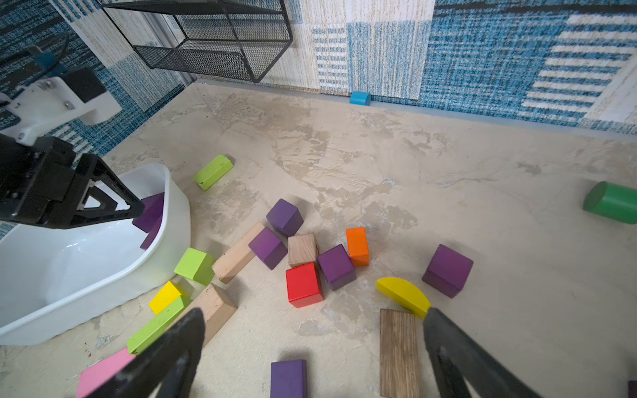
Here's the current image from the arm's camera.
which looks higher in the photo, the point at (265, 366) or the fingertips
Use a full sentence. The fingertips are higher in the photo.
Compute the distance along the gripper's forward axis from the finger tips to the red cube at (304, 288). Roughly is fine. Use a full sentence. In the pointing direction, the distance still to close between the jaws and the red cube at (304, 288) is 10 cm.
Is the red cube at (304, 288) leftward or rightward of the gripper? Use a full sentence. For alignment with the red cube at (304, 288), the direction of travel is left.
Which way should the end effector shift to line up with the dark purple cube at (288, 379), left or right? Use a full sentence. With respect to the fingers, the dark purple cube at (288, 379) is located on the left.
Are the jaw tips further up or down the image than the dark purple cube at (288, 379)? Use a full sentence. In the image, the jaw tips appear further up.
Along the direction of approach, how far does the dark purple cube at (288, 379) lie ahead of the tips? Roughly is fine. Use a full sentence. The fingertips would draw level with the dark purple cube at (288, 379) after a forward move of 4 cm.
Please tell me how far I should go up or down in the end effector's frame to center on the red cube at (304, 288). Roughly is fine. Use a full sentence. The up/down offset of the red cube at (304, 288) from the tool axis, in the gripper frame, is 8 cm down.
